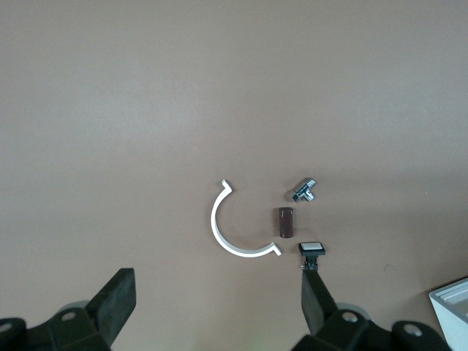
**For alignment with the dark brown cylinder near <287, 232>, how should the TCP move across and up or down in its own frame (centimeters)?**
To line the gripper up with the dark brown cylinder near <287, 232> in its own frame, it should move 11.5 centimeters to the right and 8.7 centimeters down.

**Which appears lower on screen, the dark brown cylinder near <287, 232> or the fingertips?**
In the shot, the fingertips appear lower than the dark brown cylinder near <287, 232>.

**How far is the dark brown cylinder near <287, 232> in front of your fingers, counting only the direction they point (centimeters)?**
The dark brown cylinder near <287, 232> is 42.3 centimeters ahead.

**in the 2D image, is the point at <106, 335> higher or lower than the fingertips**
The point at <106, 335> is lower in the 2D image.

